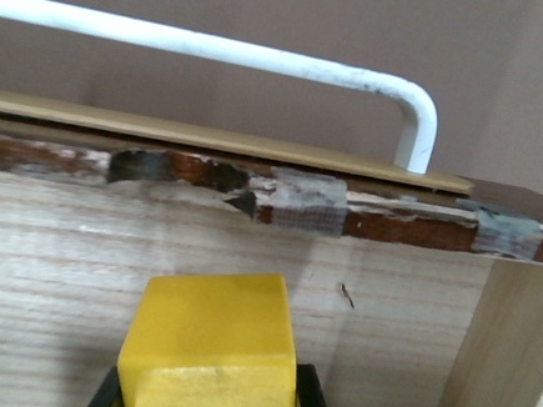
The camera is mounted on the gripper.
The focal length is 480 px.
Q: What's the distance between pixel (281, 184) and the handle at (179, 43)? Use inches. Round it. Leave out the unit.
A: 2
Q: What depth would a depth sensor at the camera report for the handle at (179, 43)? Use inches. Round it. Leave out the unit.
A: 6
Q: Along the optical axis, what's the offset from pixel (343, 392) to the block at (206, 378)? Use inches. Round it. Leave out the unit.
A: -4
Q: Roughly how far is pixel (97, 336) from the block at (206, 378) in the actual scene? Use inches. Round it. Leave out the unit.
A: 4
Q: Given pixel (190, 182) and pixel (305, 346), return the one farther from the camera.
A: pixel (305, 346)
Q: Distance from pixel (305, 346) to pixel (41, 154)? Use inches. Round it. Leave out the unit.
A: 6
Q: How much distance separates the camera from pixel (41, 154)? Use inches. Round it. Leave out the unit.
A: 4
